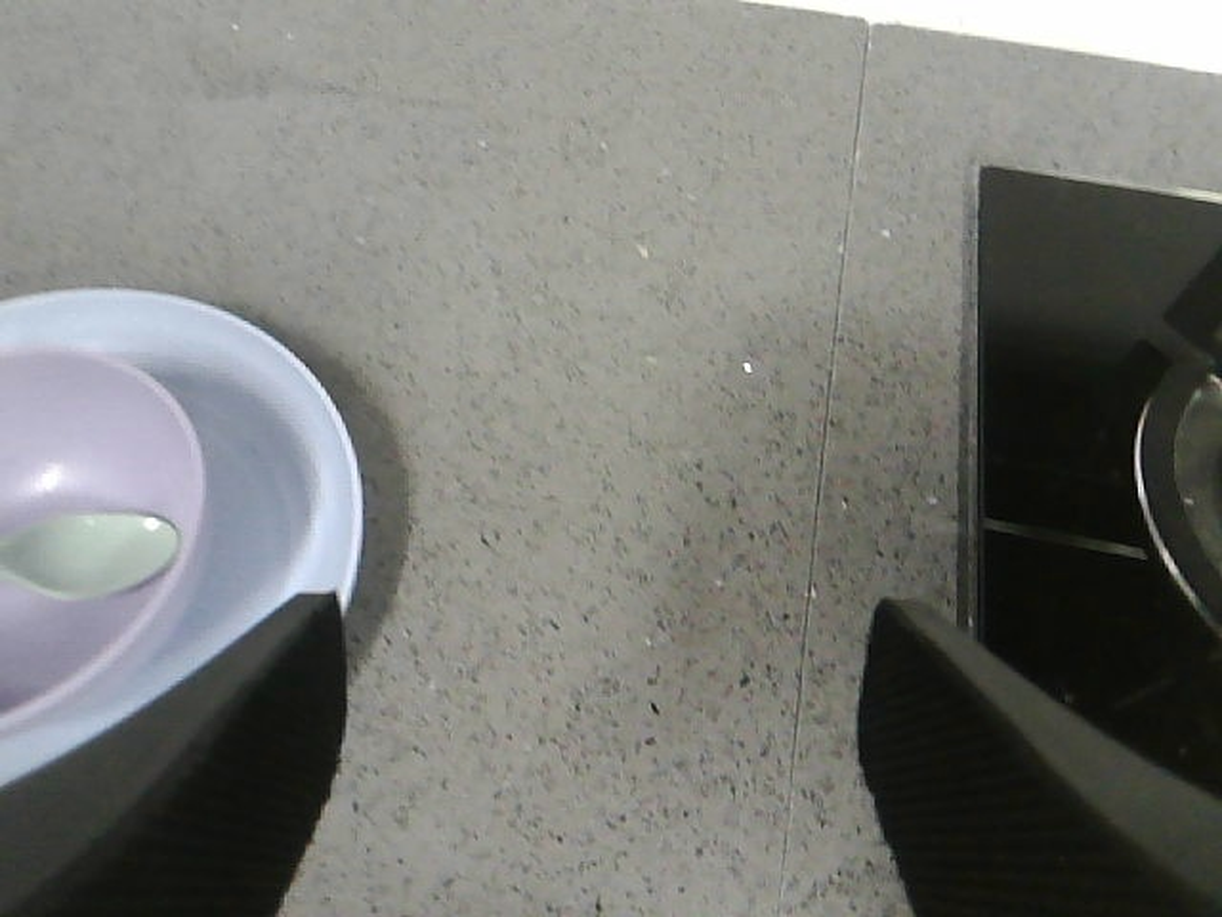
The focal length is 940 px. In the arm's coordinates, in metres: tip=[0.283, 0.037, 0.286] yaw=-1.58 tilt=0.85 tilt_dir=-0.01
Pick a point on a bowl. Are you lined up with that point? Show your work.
Bowl: at (100, 440)
Spot straight below the gripper: (595, 823)
Error right in the picture ~ -0.179 m
Error up in the picture ~ 0.124 m
Picture right, in the arm's axes = (cos(yaw), sin(yaw)) = (cos(-1.58), sin(-1.58)) = (-0.009, -1.000)
Picture up, in the arm's axes = (-sin(yaw), cos(yaw)) = (1.000, -0.009)
Move = error right * picture right + error up * picture up = -0.179 * (-0.009, -1.000) + 0.124 * (1.000, -0.009) = (0.126, 0.178) m
Target = tip + move = (0.283, 0.037) + (0.126, 0.178) = (0.409, 0.215) m
Length of the move = sqrt(0.126**2 + 0.178**2) = 0.218 m
Lined up (within 0.02 m)? 0.218 >= 0.02, so no
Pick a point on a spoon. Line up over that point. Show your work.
Spoon: at (79, 554)
Spot straight below the gripper: (595, 823)
Error right in the picture ~ -0.179 m
Error up in the picture ~ 0.082 m
Picture right, in the arm's axes = (cos(yaw), sin(yaw)) = (cos(-1.58), sin(-1.58)) = (-0.009, -1.000)
Picture up, in the arm's axes = (-sin(yaw), cos(yaw)) = (1.000, -0.009)
Move = error right * picture right + error up * picture up = -0.179 * (-0.009, -1.000) + 0.082 * (1.000, -0.009) = (0.084, 0.178) m
Target = tip + move = (0.283, 0.037) + (0.084, 0.178) = (0.367, 0.215) m
Length of the move = sqrt(0.084**2 + 0.178**2) = 0.197 m
Already lined up (within 0.02 m)? 0.197 >= 0.02, so no
